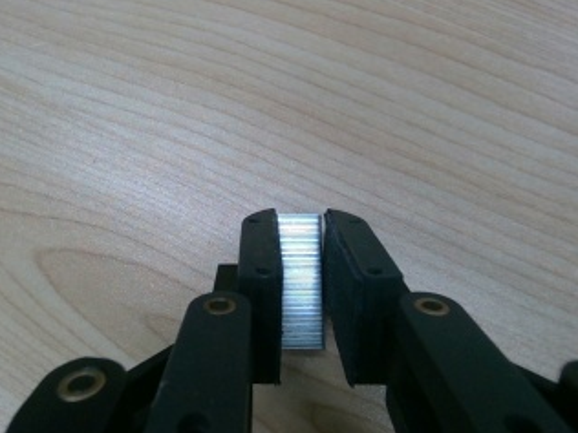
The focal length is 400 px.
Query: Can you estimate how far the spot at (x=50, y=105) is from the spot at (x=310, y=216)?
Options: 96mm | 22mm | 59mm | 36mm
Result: 96mm
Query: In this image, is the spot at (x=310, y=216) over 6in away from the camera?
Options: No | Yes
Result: No
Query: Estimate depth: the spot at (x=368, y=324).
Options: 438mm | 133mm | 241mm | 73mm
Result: 73mm
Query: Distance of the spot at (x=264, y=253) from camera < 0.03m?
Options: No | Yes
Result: No
